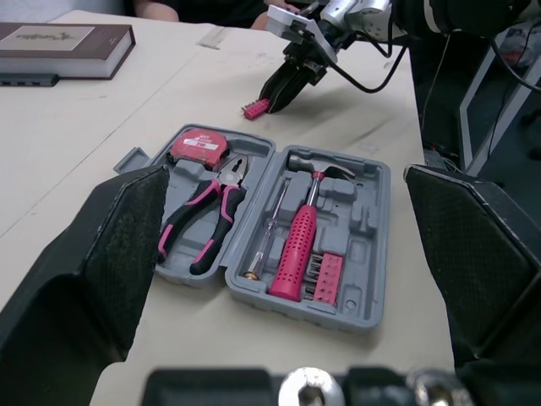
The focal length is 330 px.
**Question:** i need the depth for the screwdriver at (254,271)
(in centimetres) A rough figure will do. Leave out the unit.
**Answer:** 26

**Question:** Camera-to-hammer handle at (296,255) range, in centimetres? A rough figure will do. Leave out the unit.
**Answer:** 27

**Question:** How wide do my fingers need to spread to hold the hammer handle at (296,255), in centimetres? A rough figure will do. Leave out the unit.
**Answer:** 2

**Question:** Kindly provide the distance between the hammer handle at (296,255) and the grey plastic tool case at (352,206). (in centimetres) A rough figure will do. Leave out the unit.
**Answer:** 9

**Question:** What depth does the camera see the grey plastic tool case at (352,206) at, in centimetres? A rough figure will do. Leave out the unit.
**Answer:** 33

